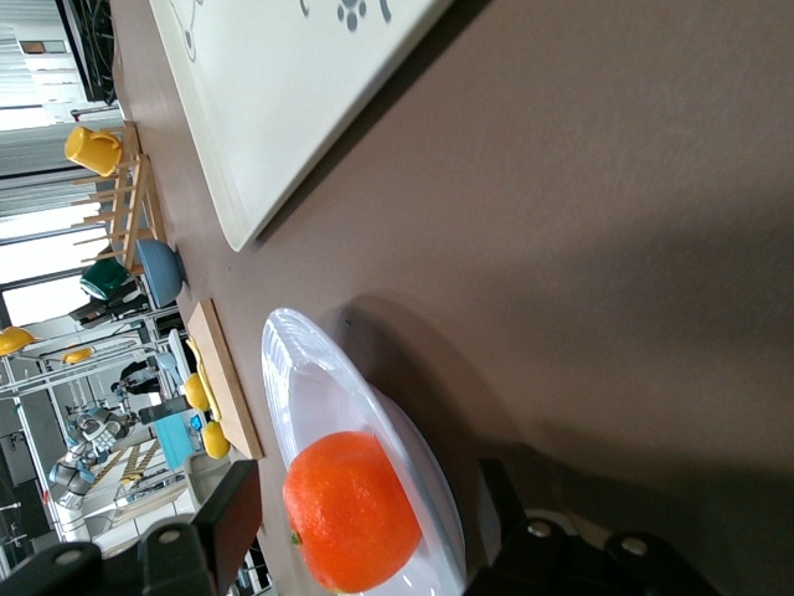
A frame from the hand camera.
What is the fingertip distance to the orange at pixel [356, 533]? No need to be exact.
~2in
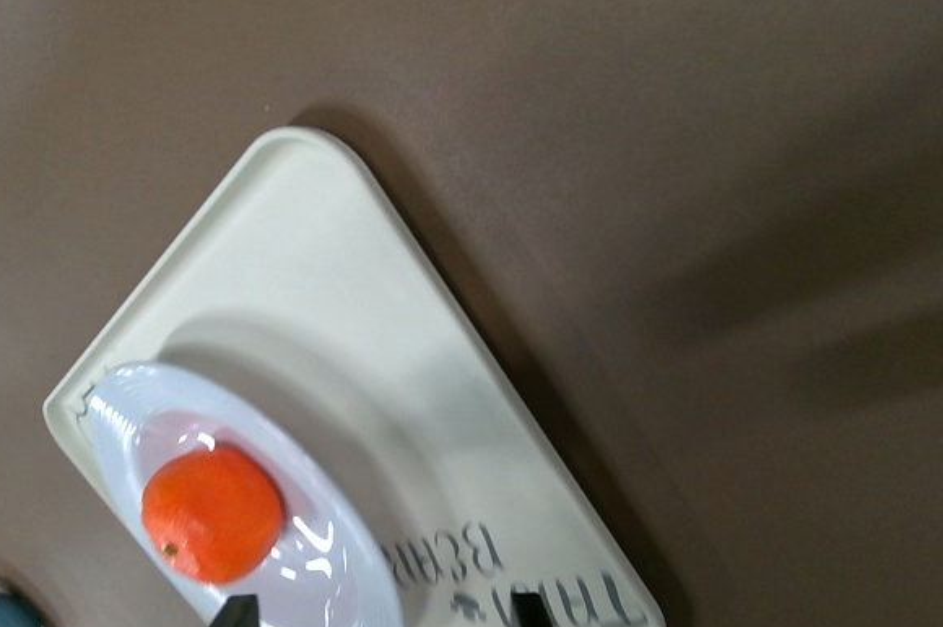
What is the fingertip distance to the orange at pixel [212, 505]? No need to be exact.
~7in
